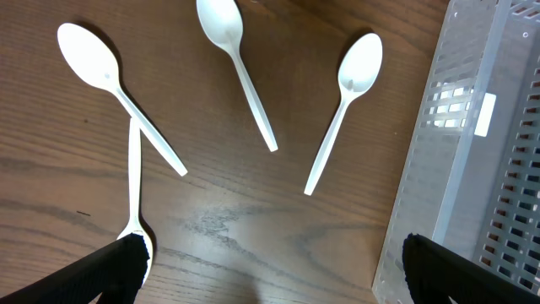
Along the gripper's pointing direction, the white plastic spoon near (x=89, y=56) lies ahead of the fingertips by nineteen centimetres.
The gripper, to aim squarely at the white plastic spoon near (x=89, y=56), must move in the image up.
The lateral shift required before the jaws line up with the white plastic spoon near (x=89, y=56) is seventeen centimetres to the left.
